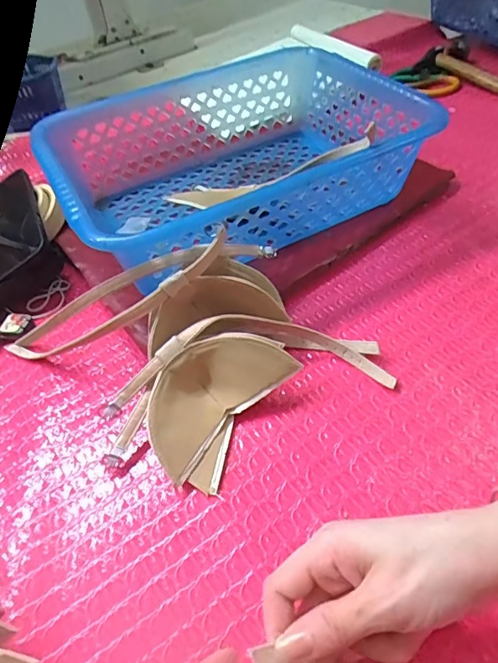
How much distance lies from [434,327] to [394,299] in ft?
0.154

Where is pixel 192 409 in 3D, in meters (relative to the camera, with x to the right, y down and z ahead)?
(-0.043, 0.059, 0.352)

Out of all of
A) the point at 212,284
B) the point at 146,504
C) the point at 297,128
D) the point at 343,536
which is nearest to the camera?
the point at 343,536

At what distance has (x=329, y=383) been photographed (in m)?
0.378

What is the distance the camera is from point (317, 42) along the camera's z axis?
29.46 inches

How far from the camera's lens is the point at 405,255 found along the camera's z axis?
0.476m

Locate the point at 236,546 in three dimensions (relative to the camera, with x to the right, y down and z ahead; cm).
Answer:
(-0.8, 13.7, 29.9)

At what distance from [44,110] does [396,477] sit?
63.7 cm

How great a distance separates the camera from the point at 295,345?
15.99 inches

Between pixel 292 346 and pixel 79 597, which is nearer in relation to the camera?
pixel 79 597

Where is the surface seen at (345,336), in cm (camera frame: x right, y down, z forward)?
(8.5, 0.4, 41.0)

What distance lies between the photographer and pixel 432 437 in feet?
1.115

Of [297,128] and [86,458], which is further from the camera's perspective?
[297,128]

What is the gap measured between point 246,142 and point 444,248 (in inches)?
11.38

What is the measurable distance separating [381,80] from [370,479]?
409 millimetres

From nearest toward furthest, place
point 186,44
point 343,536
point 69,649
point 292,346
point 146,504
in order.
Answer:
point 343,536, point 69,649, point 146,504, point 292,346, point 186,44

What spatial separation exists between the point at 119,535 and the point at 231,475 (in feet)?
0.276

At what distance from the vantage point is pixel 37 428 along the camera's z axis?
37.2 centimetres

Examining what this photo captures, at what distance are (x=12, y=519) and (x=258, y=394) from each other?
0.192 m

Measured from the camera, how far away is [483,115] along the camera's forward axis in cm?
65.2

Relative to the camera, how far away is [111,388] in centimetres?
39.6

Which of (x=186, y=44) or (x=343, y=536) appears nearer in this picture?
(x=343, y=536)

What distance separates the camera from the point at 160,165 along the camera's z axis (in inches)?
22.58
